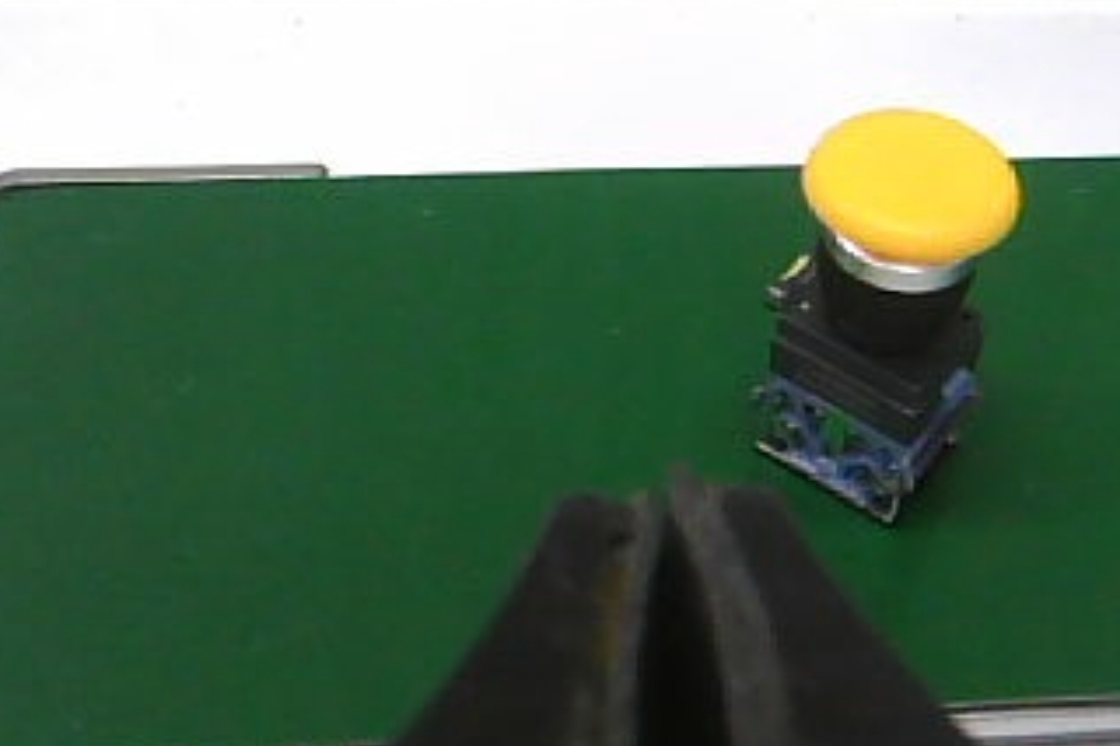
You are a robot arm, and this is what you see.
If you cut the picture in two and binned the half with the yellow button located at <908, 183>, which half, right or left, did you bin? Return JSON.
Answer: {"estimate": "right"}
Swinging the camera left or right would put the yellow button located at <908, 183> closer to the centre of view. Which is it? Return JSON.
Answer: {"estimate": "right"}
